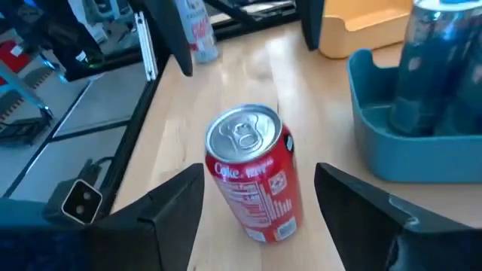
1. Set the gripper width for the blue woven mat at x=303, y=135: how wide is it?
This photo doesn't show any blue woven mat.
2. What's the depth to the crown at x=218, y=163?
I don't see the crown anywhere in the frame.
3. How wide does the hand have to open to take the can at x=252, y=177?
Somewhere near 5.6 centimeters.
